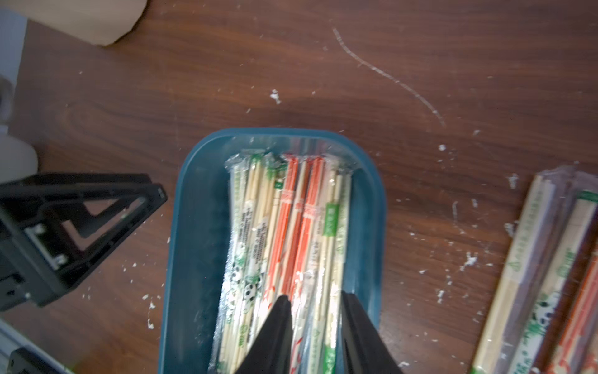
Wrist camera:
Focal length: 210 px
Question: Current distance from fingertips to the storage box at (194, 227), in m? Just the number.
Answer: 0.148

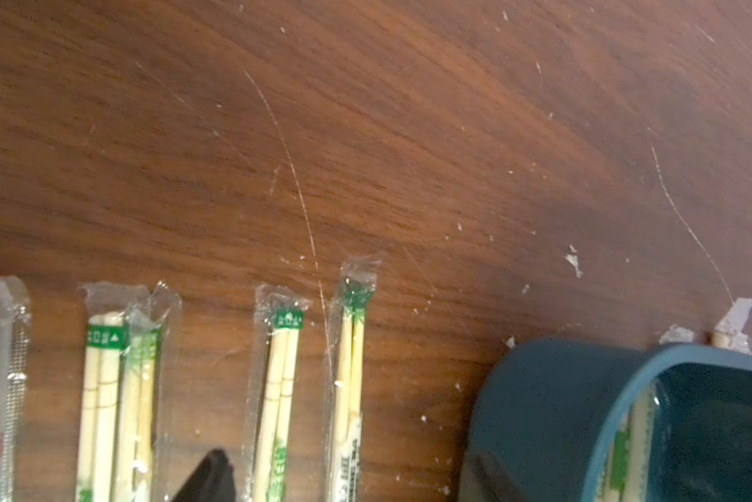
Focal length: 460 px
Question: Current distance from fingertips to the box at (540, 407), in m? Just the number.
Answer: 0.096

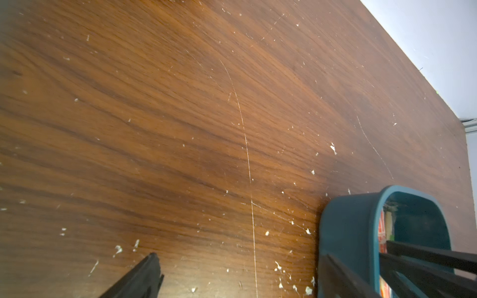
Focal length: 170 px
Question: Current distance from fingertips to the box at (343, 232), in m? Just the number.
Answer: 0.122

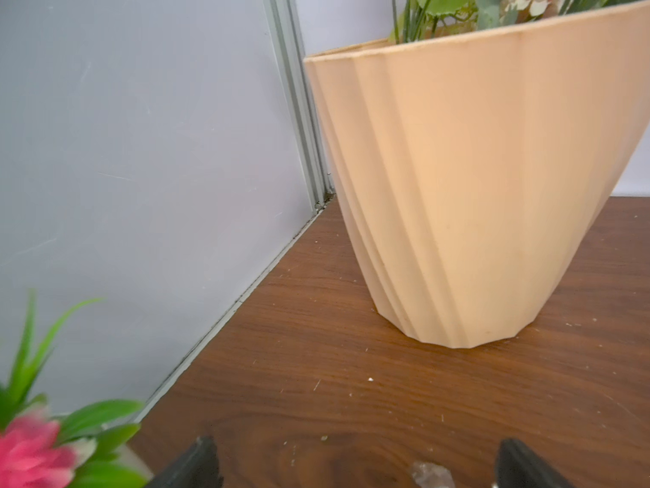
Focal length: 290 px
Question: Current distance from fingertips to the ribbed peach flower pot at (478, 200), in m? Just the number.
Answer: 0.117

